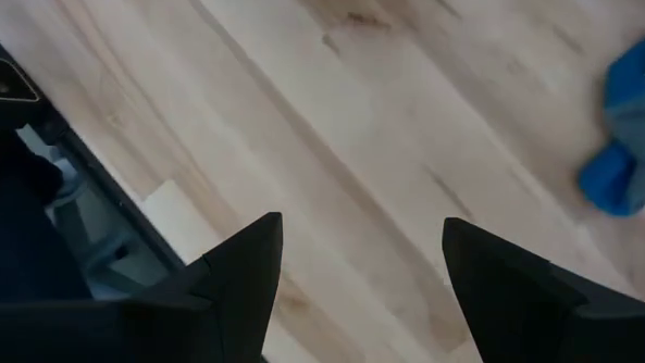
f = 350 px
Prompt: Relative to the gripper, how far over to the left or right is the blue-grey sock at [635, 145]?
Response: 16.3 cm right

Prompt: how far do the fingers have to go forward to get to the blue-grey sock at [635, 145]
Response: about 9.6 cm

